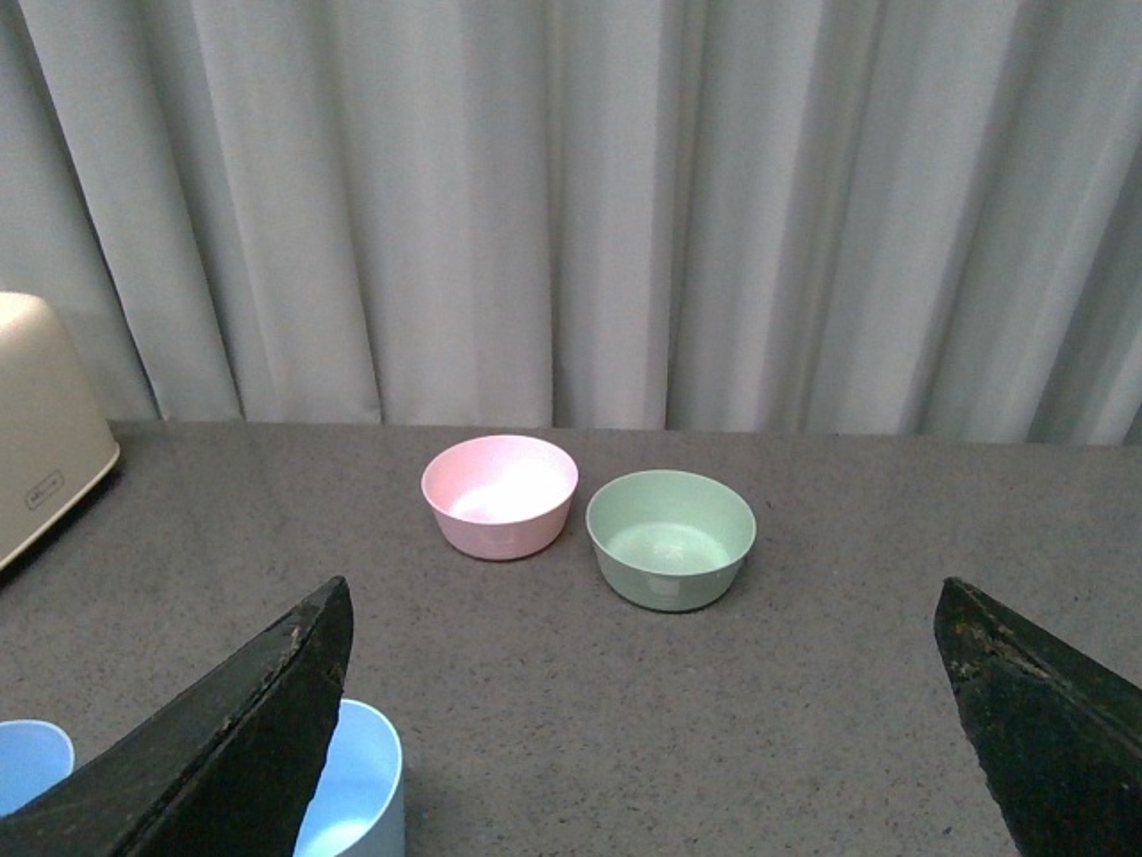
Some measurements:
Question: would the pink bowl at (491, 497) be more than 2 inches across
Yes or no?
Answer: yes

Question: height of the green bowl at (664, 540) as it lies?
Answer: Its top is 1.9 inches up.

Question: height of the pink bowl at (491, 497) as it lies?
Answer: It stands 1.9 inches high.

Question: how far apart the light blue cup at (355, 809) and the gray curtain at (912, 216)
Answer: Around 24.0 inches.

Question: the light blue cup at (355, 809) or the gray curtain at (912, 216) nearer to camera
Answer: Should be the light blue cup.

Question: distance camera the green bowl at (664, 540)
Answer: Looks like 21.6 inches.

